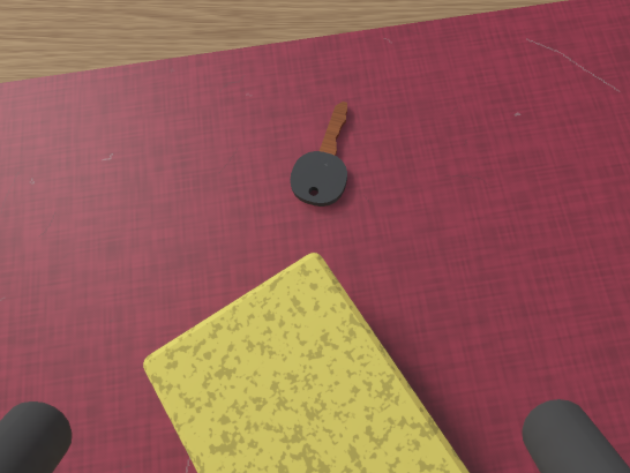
What is the distance between the camera and the sponge at 304,405? Answer in a sentence.
Answer:
Looking through the camera, the sponge at 304,405 is about 15.6 cm away.
Estimate how far from the lens the key at 322,166 is. Answer in a sentence.
Answer:
The key at 322,166 appears at a camera distance of 21.8 cm.
What's the z-distance of the spot at pixel 482,468 from the camera? Answer in a sentence.
Answer:
The spot at pixel 482,468 appears at a camera distance of 18.1 cm.
What depth would a depth sensor at the camera report for the spot at pixel 150,287? Answer in a sentence.
Answer:
The distance between the lens and the spot at pixel 150,287 is 21.0 cm.
